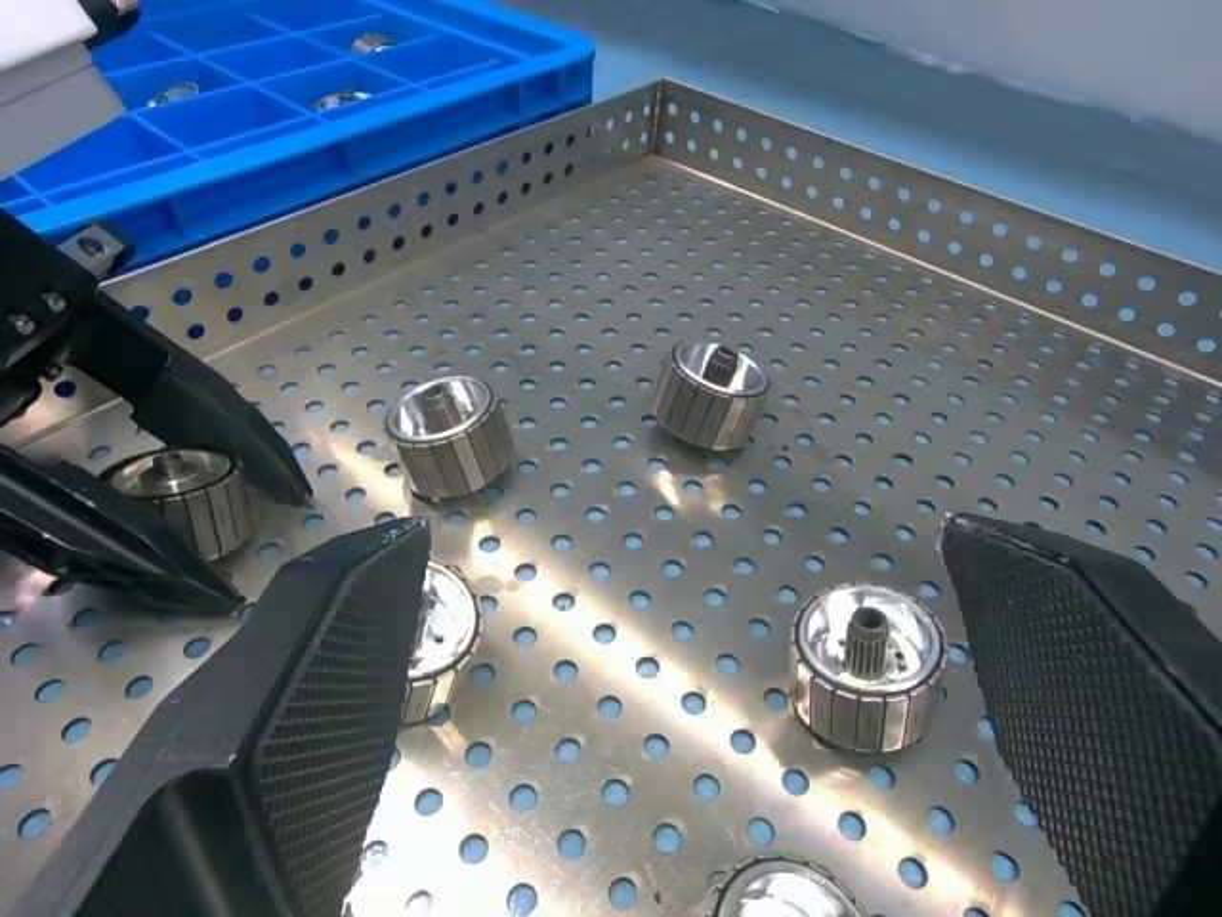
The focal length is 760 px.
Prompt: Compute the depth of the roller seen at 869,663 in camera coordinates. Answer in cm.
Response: Looks like 19.1cm.

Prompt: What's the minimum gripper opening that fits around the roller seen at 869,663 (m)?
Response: My estimate is 0.039m.

